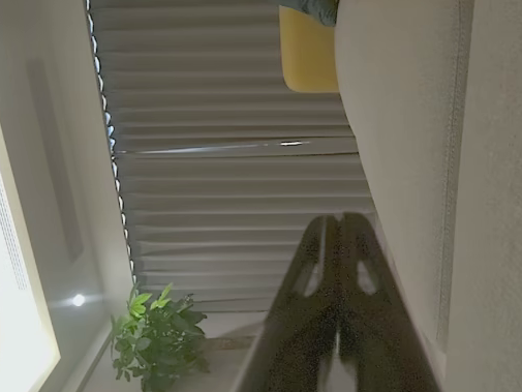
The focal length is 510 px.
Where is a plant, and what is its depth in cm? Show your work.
Pixel: (156, 331)
Edges: (117, 372), (195, 311)
Span in the image = √((195 - 117)² + (372 - 311)²) = 99 px
Actual span ≈ 66.1 cm
Distance = focal length × actual span / span in the image = 510 × 66.1 / 99 = 340.5 cm
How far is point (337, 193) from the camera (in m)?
4.099
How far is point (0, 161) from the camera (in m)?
2.787
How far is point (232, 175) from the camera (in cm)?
397.8
